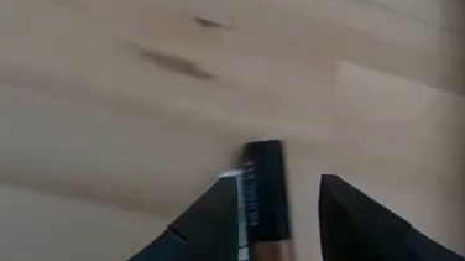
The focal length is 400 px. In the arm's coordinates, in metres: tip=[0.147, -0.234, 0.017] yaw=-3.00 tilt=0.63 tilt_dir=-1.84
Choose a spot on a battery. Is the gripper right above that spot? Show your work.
Battery: pixel (265, 215)
Spot straight below the gripper: (245, 193)
Gap right in the image: about 0.006 m
Gap up in the image: about -0.008 m
Image right, in the arm's axes = (cos(yaw), sin(yaw)) = (cos(-3.00), sin(-3.00)) = (-0.990, -0.141)
Image up, in the arm's axes = (-sin(yaw), cos(yaw)) = (0.141, -0.990)
Move = gap right * image right + gap up * image up = 0.006 * (-0.990, -0.141) + (-0.008) * (0.141, -0.990) = (-0.007, 0.007) m
New position = tip + move = (0.147, -0.234) + (-0.007, 0.007) = (0.140, -0.227) m
Distance to move = sqrt((-0.007)^2 + 0.007^2) = 0.010 m
Lined up (within 0.02 m)? 0.010 < 0.02, so yes
